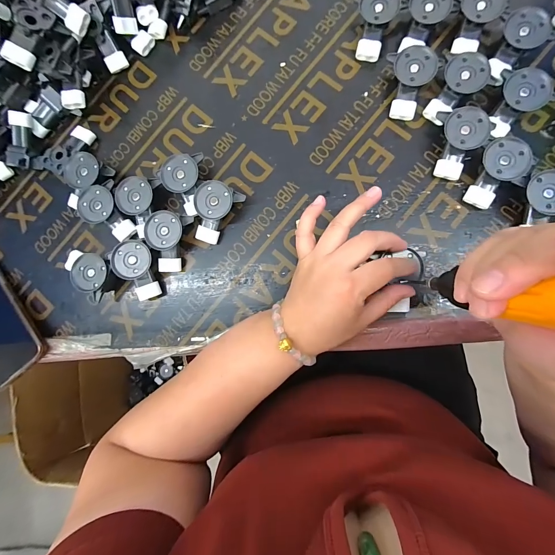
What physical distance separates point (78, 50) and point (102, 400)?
2.510ft

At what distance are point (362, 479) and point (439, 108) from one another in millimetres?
350

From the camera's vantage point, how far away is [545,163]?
0.956 feet

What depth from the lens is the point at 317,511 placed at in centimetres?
19.5

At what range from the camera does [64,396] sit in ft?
2.129

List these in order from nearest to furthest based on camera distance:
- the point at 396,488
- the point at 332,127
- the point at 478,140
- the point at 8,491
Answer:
the point at 396,488, the point at 478,140, the point at 332,127, the point at 8,491

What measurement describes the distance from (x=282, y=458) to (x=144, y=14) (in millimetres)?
499

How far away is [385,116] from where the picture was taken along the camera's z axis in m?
0.314

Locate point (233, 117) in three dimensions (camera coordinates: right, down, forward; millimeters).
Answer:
(-53, -195, 337)

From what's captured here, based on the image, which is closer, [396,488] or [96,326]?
[396,488]

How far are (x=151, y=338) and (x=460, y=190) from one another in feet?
1.256

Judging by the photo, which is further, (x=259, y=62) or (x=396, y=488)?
(x=259, y=62)

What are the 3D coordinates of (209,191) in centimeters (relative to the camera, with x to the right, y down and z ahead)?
(-7.4, -9.5, 31.0)

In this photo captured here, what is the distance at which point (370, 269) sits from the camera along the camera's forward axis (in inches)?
9.21

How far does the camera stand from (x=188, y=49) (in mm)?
349

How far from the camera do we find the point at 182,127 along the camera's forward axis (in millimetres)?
344

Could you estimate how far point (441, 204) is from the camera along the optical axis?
30.3 cm

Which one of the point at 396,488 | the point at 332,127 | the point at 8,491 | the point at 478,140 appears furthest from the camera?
the point at 8,491

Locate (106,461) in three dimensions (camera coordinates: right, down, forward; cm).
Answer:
(-16.6, 17.6, 29.3)

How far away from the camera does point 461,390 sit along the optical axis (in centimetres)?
41.3

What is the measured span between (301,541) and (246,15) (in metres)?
0.514

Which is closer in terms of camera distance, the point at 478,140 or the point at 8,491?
the point at 478,140

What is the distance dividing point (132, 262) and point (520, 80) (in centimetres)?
44.6
